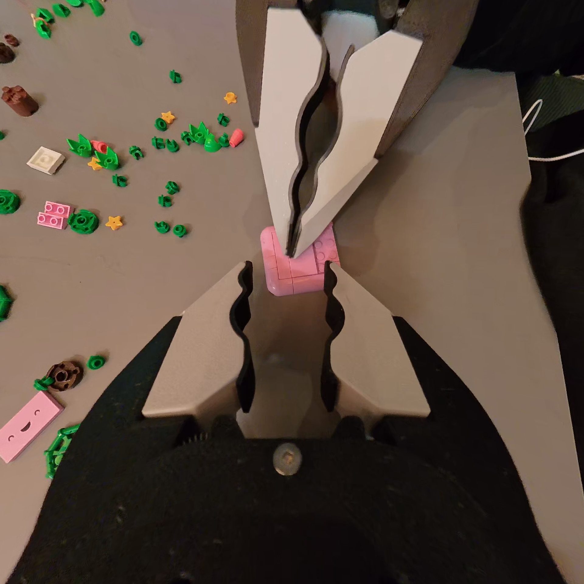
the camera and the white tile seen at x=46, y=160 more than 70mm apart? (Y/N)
Y
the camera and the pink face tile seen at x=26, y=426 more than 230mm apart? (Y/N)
N
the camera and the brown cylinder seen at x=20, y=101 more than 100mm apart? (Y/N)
Y
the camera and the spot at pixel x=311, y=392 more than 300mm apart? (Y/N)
N
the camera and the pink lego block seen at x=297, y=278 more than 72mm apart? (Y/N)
Y
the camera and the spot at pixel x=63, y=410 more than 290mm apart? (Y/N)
N
